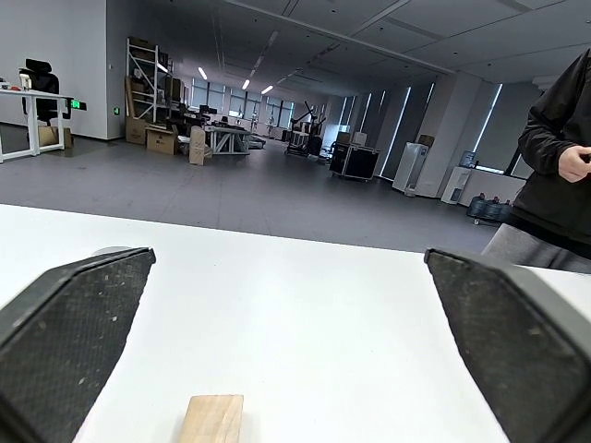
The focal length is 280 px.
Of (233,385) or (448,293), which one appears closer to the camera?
(448,293)

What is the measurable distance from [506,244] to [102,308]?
50.73 inches

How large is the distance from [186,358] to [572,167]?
105.6 cm

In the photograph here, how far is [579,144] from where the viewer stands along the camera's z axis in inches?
33.02

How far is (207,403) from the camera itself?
7.72 inches

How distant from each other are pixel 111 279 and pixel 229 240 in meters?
0.40

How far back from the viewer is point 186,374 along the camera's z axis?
0.776 feet

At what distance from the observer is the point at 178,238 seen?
44.5 cm

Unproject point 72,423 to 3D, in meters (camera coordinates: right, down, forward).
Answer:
(-0.055, 0.046, 0.070)

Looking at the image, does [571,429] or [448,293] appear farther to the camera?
[448,293]

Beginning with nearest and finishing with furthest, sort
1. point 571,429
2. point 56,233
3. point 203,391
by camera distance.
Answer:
point 571,429 → point 203,391 → point 56,233

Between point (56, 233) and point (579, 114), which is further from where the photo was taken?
point (579, 114)

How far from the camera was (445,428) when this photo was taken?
238 millimetres

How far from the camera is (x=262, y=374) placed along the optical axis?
25.1cm

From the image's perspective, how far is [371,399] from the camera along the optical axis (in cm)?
25.1

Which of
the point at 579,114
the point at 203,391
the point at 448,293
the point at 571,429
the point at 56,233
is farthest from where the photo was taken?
the point at 579,114

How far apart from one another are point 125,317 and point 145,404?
166 mm

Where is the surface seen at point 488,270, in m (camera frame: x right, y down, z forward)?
(0.050, 0.008, 0.072)

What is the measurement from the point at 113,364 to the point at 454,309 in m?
0.10

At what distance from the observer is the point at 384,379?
27.3 cm

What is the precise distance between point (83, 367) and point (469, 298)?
102 millimetres

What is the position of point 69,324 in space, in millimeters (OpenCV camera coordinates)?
(-51, 19, 64)

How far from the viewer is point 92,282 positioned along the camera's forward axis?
0.07 m
